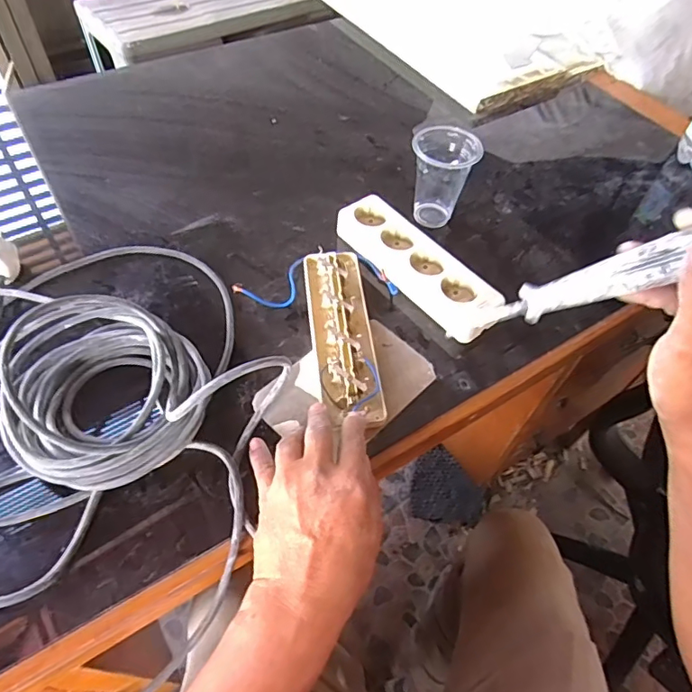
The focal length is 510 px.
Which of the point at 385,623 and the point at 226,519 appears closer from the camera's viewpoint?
the point at 226,519

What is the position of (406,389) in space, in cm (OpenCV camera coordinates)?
(5.6, 4.0, 47.4)

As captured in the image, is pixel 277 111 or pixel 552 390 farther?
pixel 277 111

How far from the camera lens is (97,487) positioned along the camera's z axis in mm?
378

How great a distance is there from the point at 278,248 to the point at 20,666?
1.368 ft

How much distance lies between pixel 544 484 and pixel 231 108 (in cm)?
105.1

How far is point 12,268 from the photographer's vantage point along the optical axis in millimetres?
506

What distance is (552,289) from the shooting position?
37.5cm

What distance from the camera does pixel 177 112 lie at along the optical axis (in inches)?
28.54

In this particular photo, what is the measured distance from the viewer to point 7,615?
350 mm

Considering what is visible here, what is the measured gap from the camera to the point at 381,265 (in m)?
0.55

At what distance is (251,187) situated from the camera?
0.63 meters

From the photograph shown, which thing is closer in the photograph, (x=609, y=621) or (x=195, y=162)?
(x=195, y=162)

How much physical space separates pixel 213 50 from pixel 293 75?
0.505 ft

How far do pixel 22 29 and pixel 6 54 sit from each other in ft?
0.59

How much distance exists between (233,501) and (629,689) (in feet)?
3.32

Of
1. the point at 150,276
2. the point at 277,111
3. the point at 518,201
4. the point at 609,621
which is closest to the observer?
the point at 150,276

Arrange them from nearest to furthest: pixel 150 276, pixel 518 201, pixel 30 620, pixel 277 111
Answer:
pixel 30 620 → pixel 150 276 → pixel 518 201 → pixel 277 111

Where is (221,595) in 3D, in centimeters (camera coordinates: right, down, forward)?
(-9.2, 18.4, 38.0)

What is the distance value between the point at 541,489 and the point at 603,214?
778 mm

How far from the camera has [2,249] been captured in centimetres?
50.5

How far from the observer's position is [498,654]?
56.2 cm

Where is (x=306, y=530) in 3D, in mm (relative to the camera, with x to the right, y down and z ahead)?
(-26, 120, 335)
